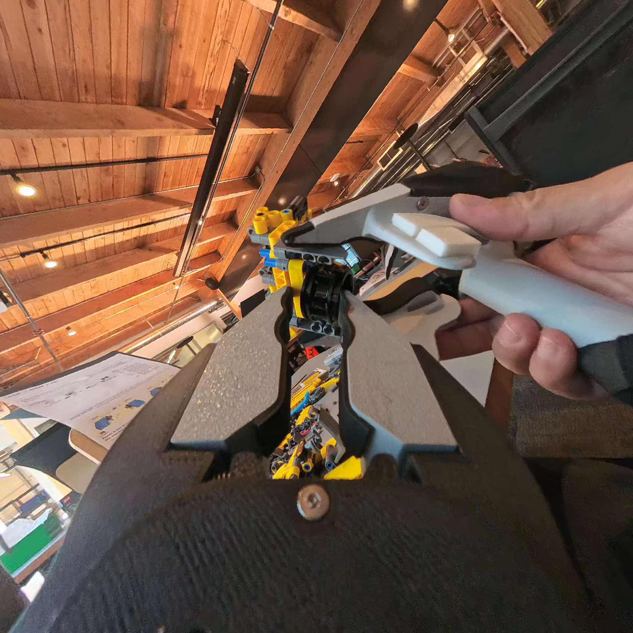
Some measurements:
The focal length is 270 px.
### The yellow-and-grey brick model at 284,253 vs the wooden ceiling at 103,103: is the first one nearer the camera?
yes

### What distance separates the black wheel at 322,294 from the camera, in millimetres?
135 millimetres

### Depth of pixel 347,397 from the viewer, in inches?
2.9 inches

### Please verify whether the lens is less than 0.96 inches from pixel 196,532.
no

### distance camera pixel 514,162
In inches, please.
31.1 inches

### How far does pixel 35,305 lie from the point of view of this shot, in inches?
160.8 inches

